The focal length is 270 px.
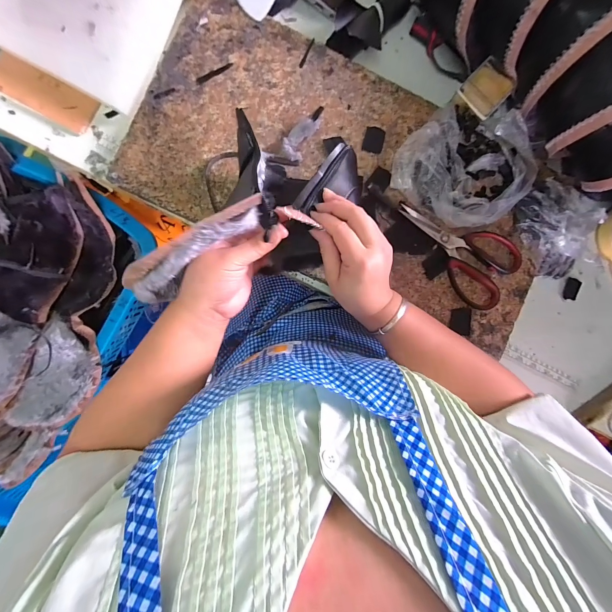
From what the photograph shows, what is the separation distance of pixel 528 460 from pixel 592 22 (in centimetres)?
44.1

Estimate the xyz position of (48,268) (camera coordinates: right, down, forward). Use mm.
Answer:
(-465, -68, 482)

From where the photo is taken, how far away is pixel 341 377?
9.08 inches

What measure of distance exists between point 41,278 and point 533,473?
2.322 ft

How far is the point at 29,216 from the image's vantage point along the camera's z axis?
467 millimetres

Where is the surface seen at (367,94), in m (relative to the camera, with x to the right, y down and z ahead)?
(0.087, -0.301, 0.379)

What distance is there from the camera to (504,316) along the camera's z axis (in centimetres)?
38.6

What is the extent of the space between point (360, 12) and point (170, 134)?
0.32m

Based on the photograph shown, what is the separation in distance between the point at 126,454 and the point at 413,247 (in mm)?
409

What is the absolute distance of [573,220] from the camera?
14.74 inches

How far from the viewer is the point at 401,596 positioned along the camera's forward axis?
0.13 m

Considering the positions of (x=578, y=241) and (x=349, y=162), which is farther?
(x=578, y=241)

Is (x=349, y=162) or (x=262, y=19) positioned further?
(x=262, y=19)

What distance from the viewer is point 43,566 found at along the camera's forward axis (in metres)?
0.15

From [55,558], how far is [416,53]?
0.68m

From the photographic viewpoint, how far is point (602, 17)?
0.908ft

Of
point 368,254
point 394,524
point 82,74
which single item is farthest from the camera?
point 82,74

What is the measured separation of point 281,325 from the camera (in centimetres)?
43.8

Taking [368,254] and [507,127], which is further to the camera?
[507,127]

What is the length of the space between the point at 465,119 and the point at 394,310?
1.054ft

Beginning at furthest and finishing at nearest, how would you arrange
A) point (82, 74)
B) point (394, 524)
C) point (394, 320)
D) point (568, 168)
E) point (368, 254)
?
1. point (568, 168)
2. point (82, 74)
3. point (394, 320)
4. point (368, 254)
5. point (394, 524)

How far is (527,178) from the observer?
0.36 metres

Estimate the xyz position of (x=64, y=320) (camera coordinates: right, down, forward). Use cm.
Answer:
(-40.2, 2.4, 44.3)
